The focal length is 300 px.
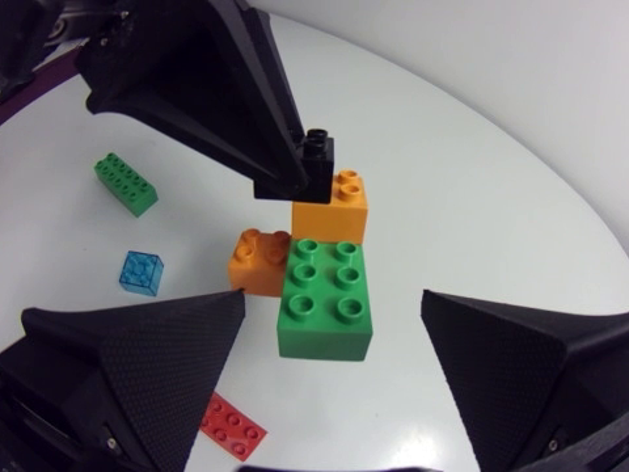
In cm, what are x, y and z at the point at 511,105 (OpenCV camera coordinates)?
(41.6, -27.5, 48.8)

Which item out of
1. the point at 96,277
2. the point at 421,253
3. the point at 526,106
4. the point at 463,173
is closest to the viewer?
the point at 96,277

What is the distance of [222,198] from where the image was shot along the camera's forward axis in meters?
0.298

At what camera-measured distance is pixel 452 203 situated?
353 millimetres

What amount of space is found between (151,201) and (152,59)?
24.2 cm

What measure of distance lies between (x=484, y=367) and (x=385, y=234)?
24.6cm

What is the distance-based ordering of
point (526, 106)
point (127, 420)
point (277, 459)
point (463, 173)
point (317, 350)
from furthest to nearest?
point (526, 106) → point (463, 173) → point (277, 459) → point (317, 350) → point (127, 420)

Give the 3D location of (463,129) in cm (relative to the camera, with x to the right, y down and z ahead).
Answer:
(27.3, -19.6, 47.6)

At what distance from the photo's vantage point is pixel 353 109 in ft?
1.428

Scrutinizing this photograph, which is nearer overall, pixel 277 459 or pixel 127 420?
pixel 127 420

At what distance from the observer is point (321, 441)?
0.187m

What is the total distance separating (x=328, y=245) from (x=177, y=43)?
0.096 metres

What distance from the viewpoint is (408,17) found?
0.514 meters

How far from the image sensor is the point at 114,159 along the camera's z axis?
0.910 feet

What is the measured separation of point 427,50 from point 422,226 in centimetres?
47.7

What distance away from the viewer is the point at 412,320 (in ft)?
0.838

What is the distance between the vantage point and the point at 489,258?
12.25 inches

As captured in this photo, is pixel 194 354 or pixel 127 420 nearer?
pixel 127 420

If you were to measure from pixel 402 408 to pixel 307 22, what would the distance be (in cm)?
88.6

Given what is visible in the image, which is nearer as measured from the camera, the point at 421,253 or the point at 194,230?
the point at 194,230

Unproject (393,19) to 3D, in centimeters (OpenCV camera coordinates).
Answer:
(17.4, -49.9, 53.7)

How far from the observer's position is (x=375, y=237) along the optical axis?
0.991ft

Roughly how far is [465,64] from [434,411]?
638 mm
